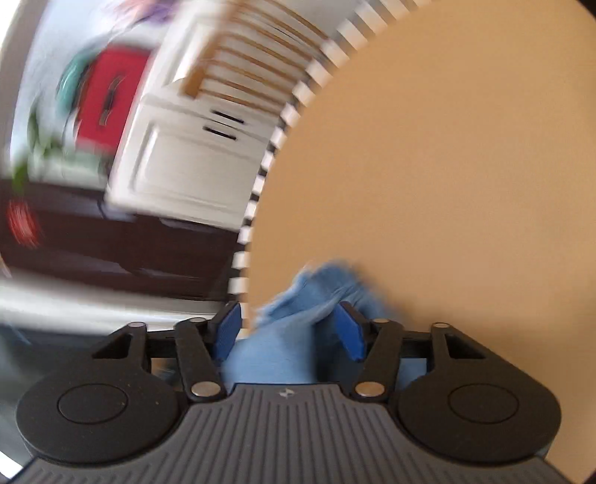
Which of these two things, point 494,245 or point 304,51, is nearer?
point 494,245

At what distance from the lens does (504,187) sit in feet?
0.568

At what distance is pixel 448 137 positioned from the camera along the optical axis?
0.709 ft

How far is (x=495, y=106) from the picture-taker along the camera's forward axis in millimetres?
176

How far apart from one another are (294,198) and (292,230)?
0.045 meters

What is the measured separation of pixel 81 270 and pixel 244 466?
6.857 feet

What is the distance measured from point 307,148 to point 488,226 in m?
0.268

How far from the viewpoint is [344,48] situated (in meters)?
0.338

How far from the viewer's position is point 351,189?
308 mm

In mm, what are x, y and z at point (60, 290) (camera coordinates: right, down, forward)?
(-1585, 292, 1435)

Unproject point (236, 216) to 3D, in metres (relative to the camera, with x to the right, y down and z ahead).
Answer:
(-0.235, -0.145, 1.242)

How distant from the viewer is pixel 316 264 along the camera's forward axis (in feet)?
1.109

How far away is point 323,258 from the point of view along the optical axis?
0.331 m

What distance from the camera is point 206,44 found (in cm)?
72.5

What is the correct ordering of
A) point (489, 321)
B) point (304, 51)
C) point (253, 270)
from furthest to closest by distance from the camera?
point (304, 51) > point (253, 270) > point (489, 321)

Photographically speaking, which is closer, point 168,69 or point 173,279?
point 168,69

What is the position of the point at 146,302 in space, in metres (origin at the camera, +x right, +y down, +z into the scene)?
(-1.042, 0.402, 1.840)

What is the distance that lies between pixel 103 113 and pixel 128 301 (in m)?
1.403

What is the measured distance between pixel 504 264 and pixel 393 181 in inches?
5.53

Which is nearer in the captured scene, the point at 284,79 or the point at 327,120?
the point at 327,120

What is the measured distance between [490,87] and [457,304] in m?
0.206

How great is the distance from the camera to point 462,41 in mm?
193

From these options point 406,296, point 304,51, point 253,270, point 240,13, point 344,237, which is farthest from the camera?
point 304,51
